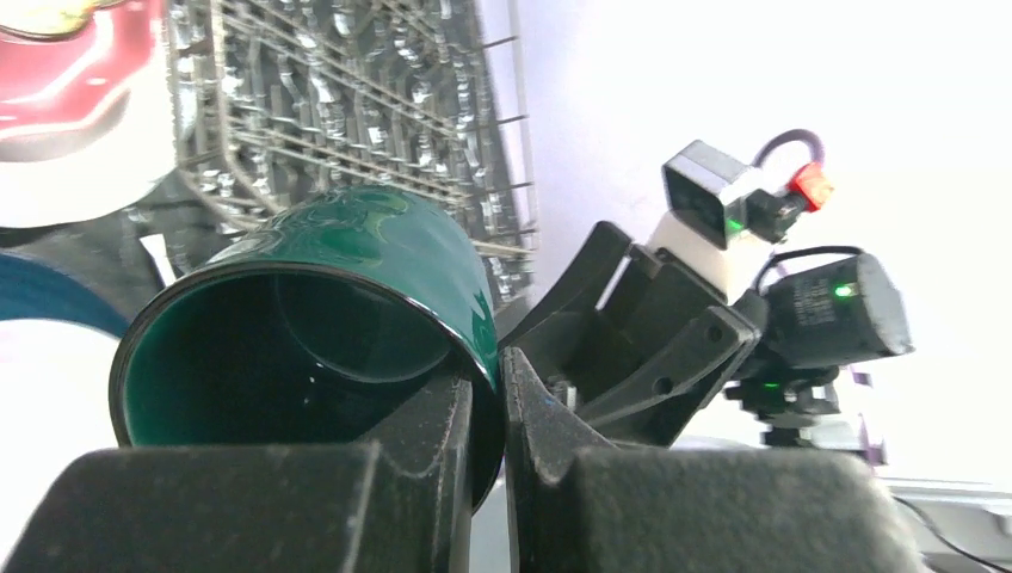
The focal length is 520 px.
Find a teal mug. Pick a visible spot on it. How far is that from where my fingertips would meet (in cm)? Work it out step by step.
Where the fingertips would meet: pixel (488, 353), depth ≈ 14.9 cm
Teal mug: pixel (292, 339), depth ≈ 17.2 cm
Ahead = object depth - fingertip depth = 17.2 - 14.9 = 2.3 cm
Right of the fingertips ≈ -6.6 cm
Down from the fingertips ≈ -0.2 cm
Total distance = √(ahead² + right² + down²) = √(2.3² + (-6.6)² + (-0.2)²) = 7.0 cm
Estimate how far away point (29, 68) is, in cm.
21.5
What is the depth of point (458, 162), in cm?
66.1
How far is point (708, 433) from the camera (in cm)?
57.6
